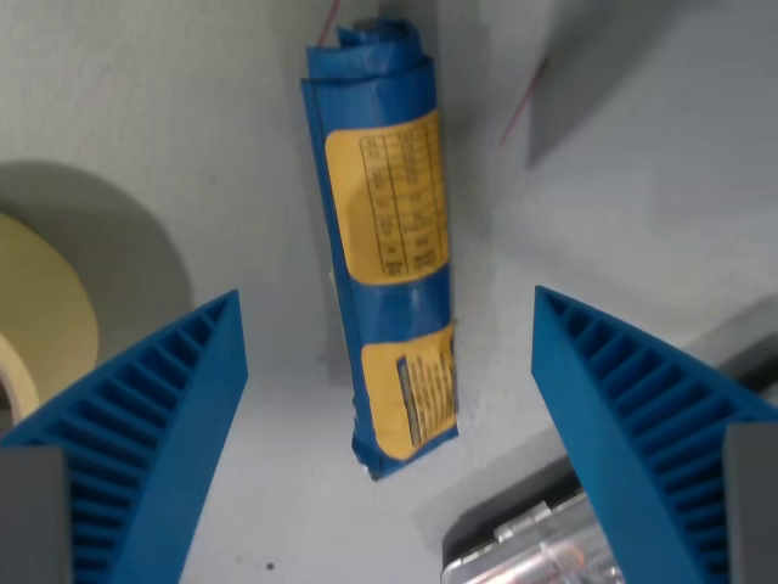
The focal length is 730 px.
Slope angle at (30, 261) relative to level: 89°
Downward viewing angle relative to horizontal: 64°
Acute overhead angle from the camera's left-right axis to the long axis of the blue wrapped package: 84°
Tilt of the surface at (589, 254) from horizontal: 0°
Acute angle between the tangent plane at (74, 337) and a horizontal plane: 89°
